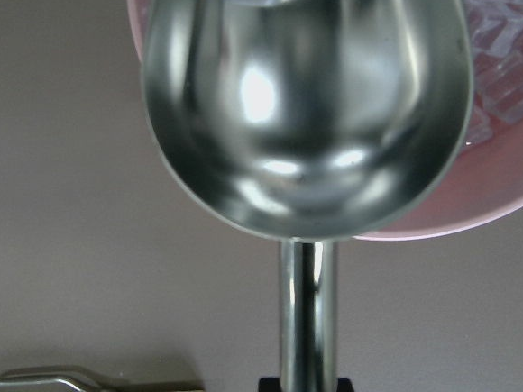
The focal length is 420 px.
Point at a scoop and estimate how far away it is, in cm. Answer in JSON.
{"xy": [308, 114], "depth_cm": 13.5}
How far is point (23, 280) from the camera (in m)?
0.278
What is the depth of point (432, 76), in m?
0.128
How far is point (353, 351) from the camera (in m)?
0.264
